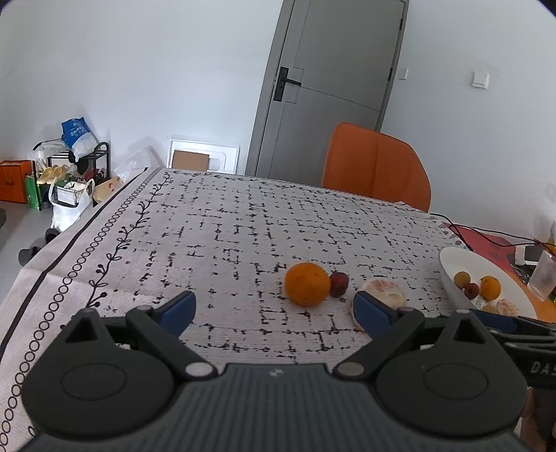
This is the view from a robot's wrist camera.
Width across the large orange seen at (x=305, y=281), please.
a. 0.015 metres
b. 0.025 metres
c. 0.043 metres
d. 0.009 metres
c
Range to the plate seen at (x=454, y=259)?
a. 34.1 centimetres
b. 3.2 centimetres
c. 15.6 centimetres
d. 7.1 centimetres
a
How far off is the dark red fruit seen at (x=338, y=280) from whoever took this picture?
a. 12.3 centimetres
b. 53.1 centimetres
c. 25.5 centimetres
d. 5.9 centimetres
c
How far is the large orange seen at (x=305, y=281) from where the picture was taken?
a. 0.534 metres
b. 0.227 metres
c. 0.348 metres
b
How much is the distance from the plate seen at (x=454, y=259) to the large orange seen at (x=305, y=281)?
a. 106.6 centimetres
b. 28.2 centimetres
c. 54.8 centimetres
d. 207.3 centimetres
b
